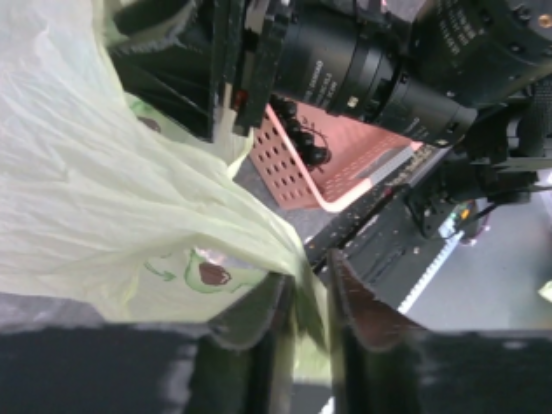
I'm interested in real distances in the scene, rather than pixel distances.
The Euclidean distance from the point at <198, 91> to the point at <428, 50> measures 12.0 cm.
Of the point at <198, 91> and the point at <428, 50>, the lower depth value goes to the point at <428, 50>.
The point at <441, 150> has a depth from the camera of 54.3 cm.
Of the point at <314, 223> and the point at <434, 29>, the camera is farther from the point at <314, 223>.
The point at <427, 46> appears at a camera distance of 15.2 cm.
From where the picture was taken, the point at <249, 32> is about 16.3 cm away.
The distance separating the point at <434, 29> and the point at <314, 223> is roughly 29.1 cm.
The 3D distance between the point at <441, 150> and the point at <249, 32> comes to 46.1 cm.
